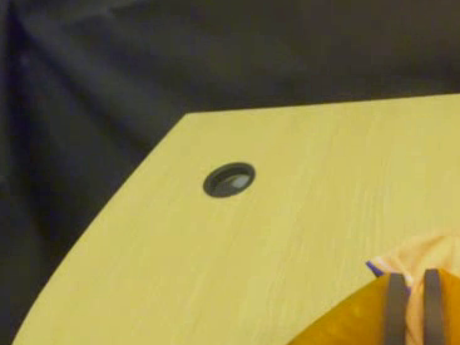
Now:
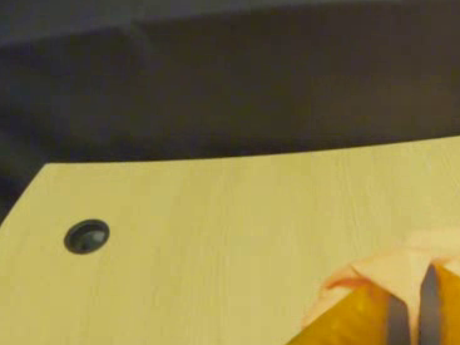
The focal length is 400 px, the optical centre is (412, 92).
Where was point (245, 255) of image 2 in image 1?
[407, 191]
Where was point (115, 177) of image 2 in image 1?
[265, 121]
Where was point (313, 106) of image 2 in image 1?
out of view
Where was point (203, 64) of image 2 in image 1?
[359, 9]
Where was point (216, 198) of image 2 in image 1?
[374, 139]
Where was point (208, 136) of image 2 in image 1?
[362, 83]
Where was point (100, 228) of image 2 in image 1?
[245, 172]
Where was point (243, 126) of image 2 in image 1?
[400, 72]
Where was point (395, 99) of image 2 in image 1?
out of view
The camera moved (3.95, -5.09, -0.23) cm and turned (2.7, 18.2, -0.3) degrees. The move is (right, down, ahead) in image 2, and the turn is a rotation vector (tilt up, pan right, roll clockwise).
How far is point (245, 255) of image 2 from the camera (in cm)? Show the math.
Match in image 1: (407, 191)
Lens distortion: too large to triangulate
Depth ~ 28.2 cm
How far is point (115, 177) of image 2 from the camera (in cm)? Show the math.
Match in image 1: (265, 121)
Lens distortion: too large to triangulate
Depth ~ 35.3 cm
